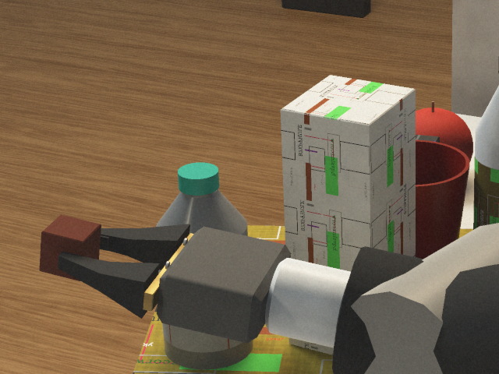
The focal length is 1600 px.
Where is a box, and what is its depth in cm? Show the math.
Pixel: (348, 173)
Endpoints: (283, 173), (415, 173)
Size in pixels = 415 − 283 = 132 px
Actual size ≈ 10.3 cm
Depth = focal length × actual size ÷ size in pixels = 1600 × 10.3 ÷ 132 = 124.8 cm
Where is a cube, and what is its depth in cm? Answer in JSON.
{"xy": [68, 241], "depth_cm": 96.7}
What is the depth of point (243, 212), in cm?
341.3
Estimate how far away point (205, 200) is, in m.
1.17
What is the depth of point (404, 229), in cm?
120.2
